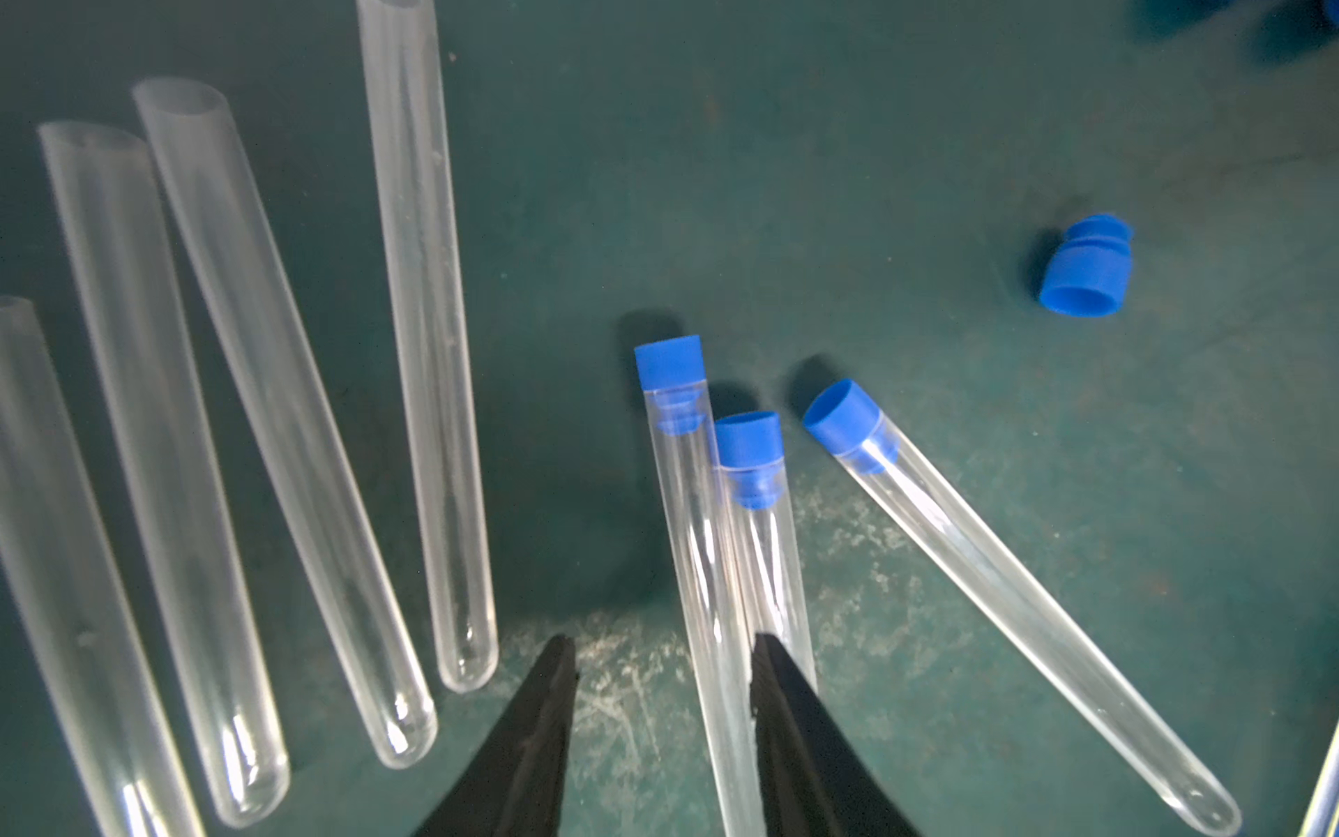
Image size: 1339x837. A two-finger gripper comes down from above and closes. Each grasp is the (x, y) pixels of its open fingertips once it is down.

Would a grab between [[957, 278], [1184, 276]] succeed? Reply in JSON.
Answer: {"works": true}

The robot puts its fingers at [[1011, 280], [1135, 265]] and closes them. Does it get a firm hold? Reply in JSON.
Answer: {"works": true}

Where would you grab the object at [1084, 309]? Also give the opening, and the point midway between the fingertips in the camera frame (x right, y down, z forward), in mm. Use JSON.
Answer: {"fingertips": [[1006, 268], [1137, 274]], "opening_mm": 35, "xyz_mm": [102, -32, 116]}

